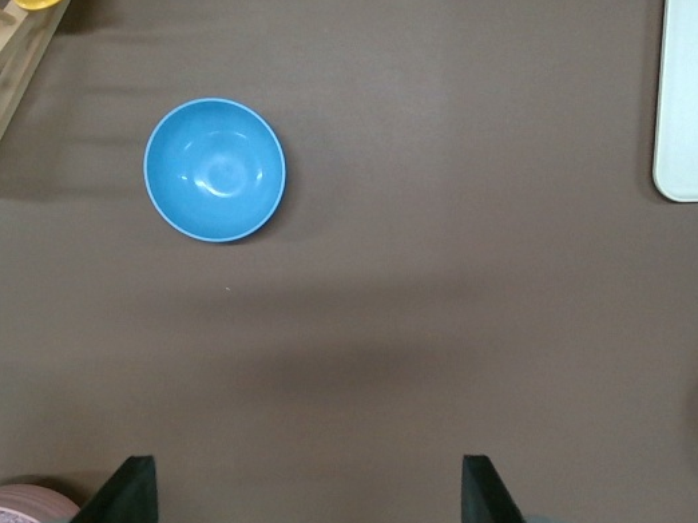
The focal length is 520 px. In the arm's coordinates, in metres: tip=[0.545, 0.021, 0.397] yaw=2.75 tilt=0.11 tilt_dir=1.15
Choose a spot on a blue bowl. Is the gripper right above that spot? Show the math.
Blue bowl: at (213, 158)
Spot straight below the gripper: (335, 252)
Offset right in the picture ≈ -0.124 m
Offset up in the picture ≈ 0.102 m
Picture right, in the arm's axes = (cos(yaw), sin(yaw)) = (cos(2.75), sin(2.75)) = (-0.924, 0.382)
Picture up, in the arm's axes = (-sin(yaw), cos(yaw)) = (-0.382, -0.924)
Move = offset right · picture right + offset up · picture up = -0.124 · (-0.924, 0.382) + 0.102 · (-0.382, -0.924) = (0.076, -0.142) m
New position = tip + move = (0.545, 0.021) + (0.076, -0.142) = (0.621, -0.121) m
Distance to move = √(0.076² + (-0.142)²) = 0.161 m
Lined up (within 0.02 m)? 0.161 ≥ 0.02, so no
